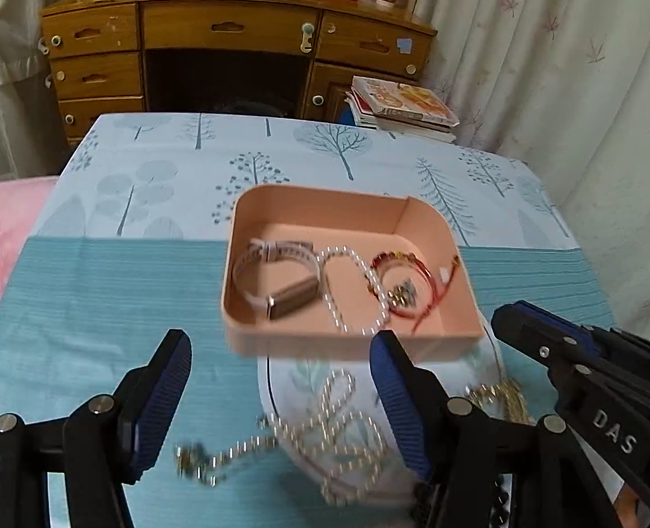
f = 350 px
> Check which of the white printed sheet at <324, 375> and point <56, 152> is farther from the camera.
Point <56, 152>
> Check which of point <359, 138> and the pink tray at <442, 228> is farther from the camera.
Point <359, 138>
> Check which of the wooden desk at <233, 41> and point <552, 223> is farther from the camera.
The wooden desk at <233, 41>
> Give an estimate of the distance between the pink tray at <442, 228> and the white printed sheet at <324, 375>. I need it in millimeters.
155 millimeters
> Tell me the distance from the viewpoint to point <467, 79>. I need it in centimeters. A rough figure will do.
79 centimeters
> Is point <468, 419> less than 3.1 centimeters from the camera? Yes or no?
No
